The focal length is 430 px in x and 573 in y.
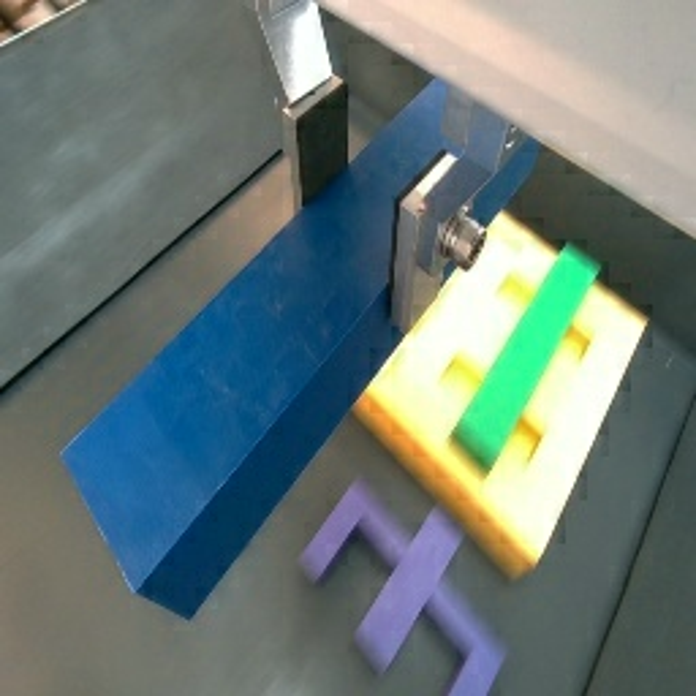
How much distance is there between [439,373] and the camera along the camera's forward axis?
398 mm

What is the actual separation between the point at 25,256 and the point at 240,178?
0.25m

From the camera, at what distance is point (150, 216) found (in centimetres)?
50.3

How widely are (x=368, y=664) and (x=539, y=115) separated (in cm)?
35.7

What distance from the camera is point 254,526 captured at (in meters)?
0.13

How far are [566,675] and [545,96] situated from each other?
15.52 inches

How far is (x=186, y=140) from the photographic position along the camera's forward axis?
522mm

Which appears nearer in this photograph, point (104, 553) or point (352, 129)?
point (104, 553)

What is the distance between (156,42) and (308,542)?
46.5 cm

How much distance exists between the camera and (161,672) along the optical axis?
34.0 cm

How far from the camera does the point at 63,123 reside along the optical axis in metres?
0.46

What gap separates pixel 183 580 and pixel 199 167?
49.2 centimetres

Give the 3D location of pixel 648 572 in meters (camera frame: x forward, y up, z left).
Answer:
(0.361, -0.145, -0.265)

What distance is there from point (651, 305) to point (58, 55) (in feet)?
2.25

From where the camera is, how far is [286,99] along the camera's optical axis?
0.427 ft

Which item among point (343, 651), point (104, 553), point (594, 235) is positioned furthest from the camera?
point (594, 235)

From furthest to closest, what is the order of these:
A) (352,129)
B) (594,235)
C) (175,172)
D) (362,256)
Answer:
(352,129) > (175,172) > (594,235) > (362,256)

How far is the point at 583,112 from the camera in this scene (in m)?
0.06

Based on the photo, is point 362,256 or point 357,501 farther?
point 357,501

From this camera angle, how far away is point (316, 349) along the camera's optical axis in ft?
0.40

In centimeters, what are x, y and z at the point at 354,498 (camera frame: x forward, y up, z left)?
(37.1, -9.9, -1.3)

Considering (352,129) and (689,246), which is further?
(352,129)

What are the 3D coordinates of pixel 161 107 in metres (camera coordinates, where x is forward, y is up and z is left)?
(0.507, 0.217, 0.215)
